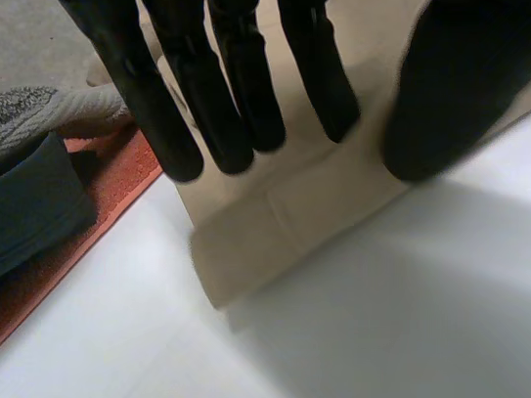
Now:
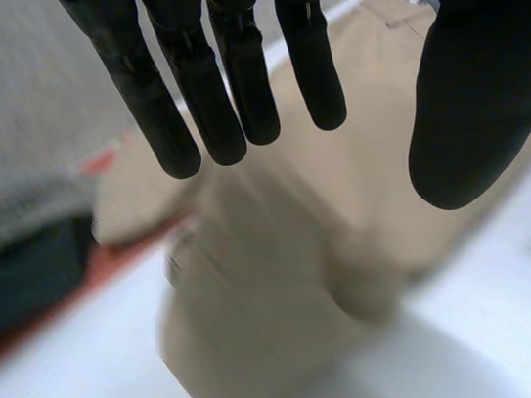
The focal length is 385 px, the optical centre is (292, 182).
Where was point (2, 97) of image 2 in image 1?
out of view
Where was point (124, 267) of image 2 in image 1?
[143, 187]
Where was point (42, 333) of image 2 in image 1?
[58, 284]
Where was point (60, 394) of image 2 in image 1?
[104, 341]
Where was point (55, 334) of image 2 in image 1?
[75, 280]
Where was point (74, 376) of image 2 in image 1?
[117, 316]
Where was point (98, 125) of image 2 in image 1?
[62, 80]
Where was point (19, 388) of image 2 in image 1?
[46, 349]
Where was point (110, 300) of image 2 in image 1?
[137, 225]
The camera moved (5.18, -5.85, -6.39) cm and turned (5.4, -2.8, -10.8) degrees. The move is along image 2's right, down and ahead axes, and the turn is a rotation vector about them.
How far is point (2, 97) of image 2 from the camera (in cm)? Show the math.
Match in image 1: out of view, so can't triangulate
Estimated depth ≈ 58.0 cm
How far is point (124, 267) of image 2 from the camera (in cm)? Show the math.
Match in image 1: (143, 187)
Lens distortion: small
Without the rotation = (143, 187) rotated by (-5.4, 2.8, 10.8) degrees = (162, 197)
Disparity in y = 197 - 267 = -70 px
Pixels from centre = 197 - 182 = 15 px
Depth = (focal length · move down - pixels from centre · move ahead) / disparity = (385 · (-5.85) - 15 · (-6.39)) / (-70) = (-2252.25 - (-95.85)) / (-70) = -2156.4 / (-70) = 30.8 cm
